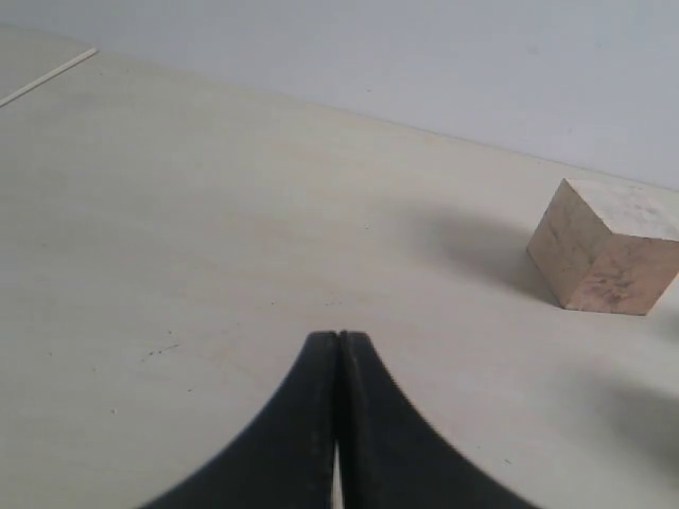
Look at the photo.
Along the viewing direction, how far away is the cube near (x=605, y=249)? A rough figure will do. 15 inches
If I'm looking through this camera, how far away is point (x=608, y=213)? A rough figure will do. 15 inches
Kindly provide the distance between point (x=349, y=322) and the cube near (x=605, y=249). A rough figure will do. 8 inches
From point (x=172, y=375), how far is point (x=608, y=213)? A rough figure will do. 13 inches
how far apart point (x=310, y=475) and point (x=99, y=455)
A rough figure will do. 10 inches
